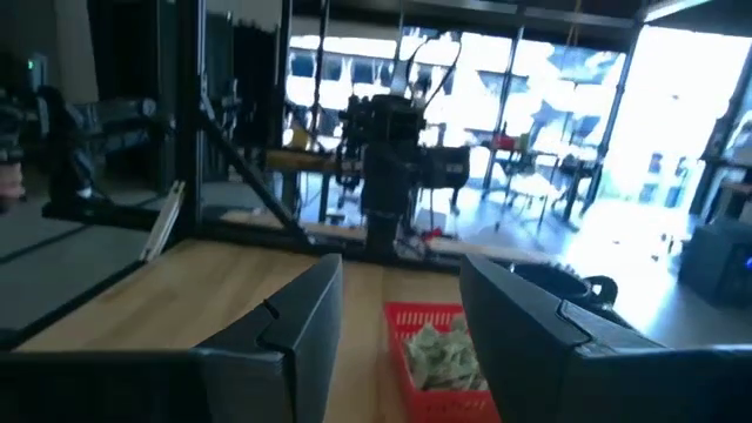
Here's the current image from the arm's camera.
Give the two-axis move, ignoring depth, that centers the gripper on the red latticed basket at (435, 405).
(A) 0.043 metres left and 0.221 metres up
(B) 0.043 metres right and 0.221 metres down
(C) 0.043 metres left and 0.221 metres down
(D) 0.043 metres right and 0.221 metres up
(B)

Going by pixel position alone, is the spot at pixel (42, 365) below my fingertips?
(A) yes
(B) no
(A)

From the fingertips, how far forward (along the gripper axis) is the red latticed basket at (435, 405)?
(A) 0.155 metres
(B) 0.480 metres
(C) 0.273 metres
(A)

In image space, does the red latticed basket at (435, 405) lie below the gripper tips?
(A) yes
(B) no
(A)

